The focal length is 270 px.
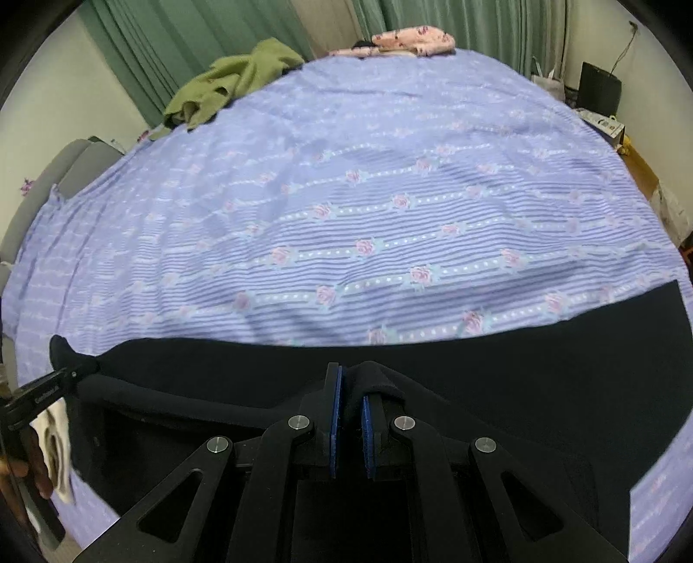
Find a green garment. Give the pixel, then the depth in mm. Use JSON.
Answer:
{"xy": [229, 82], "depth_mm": 580}

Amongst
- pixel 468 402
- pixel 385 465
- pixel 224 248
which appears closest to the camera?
pixel 385 465

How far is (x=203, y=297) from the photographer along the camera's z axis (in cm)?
26.4

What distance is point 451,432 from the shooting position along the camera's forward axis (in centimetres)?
13.0

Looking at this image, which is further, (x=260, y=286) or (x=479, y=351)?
(x=260, y=286)

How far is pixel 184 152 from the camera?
19.20 inches

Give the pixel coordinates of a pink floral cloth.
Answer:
[412, 41]

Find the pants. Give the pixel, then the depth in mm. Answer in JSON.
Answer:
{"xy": [541, 372], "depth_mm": 170}

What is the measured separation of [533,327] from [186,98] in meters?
1.13

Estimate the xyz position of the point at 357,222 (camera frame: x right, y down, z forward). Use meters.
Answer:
(0.006, -0.077, 0.265)

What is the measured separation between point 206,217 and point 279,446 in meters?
0.35

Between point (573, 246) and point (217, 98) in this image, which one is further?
point (217, 98)

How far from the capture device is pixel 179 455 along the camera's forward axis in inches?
5.59

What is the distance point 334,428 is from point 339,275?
0.18m

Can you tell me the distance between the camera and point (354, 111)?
388 millimetres

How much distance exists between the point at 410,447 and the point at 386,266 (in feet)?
0.60

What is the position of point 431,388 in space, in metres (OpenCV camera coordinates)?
(0.059, 0.067, 0.185)

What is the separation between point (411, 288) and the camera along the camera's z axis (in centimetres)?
22.2

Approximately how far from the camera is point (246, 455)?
62 mm

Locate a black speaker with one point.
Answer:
(599, 88)

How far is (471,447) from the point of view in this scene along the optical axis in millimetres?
62
